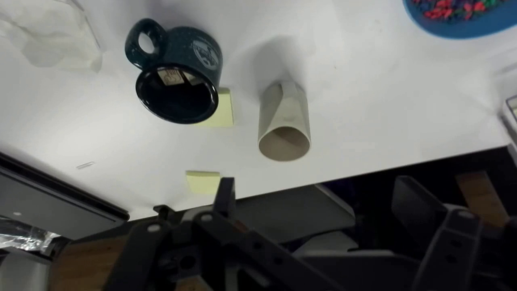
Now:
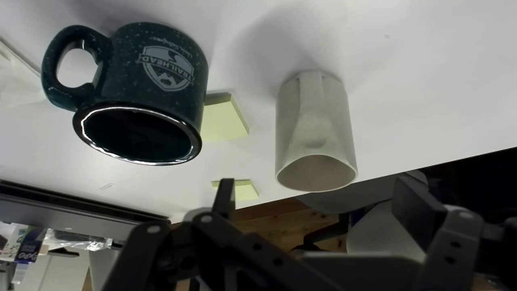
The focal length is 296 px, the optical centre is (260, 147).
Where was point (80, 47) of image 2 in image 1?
[147, 33]
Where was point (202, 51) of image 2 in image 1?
[222, 53]
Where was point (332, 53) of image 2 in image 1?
[302, 72]
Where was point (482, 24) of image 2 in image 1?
[385, 71]
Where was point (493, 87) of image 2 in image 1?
[393, 115]
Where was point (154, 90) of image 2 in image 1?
[200, 64]
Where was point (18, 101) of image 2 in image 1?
[69, 64]
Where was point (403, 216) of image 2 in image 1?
on the gripper
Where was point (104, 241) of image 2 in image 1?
[43, 238]
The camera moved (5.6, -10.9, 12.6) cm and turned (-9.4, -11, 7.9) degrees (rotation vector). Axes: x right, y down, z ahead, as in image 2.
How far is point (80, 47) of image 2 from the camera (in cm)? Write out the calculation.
Same point in image 1: (147, 33)
Lens distortion: small
Corrected for the turn = (147, 33) rotated by (9.4, 11, -7.9) degrees = (185, -4)
Parallax in x = 185 - 80 = 105 px
Pixels from centre = 185 - 260 = -75 px
Depth = (focal length * move right - pixels from centre * move ahead) / parallax = (296 * 5.6 - (-75) * 12.6) / 105 = (1657.6 - (-945)) / 105 = 2602.6 / 105 = 24.8 cm
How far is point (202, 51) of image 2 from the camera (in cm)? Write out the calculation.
Same point in image 1: (222, 53)
Lens distortion: small
Corrected for the turn = (222, 53) rotated by (9.4, 11, -7.9) degrees = (262, 0)
Parallax in x = 262 - 202 = 60 px
Pixels from centre = 262 - 260 = 2 px
Depth = (focal length * move right - pixels from centre * move ahead) / parallax = (296 * 5.6 - 2 * 12.6) / 60 = (1657.6 - 25.2) / 60 = 1632.4 / 60 = 27.2 cm
